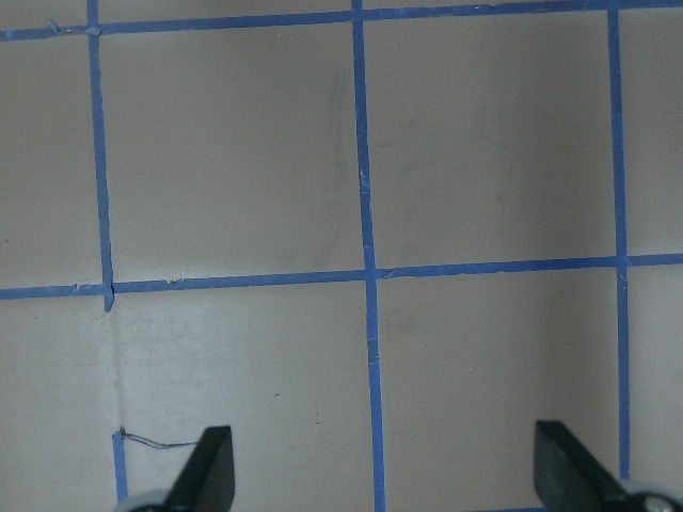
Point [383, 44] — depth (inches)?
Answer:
18.0 in
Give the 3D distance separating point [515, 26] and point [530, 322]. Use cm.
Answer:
27.7 cm
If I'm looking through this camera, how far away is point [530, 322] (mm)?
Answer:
472 mm
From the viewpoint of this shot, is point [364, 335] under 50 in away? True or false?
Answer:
true
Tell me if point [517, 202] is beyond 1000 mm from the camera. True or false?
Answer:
false
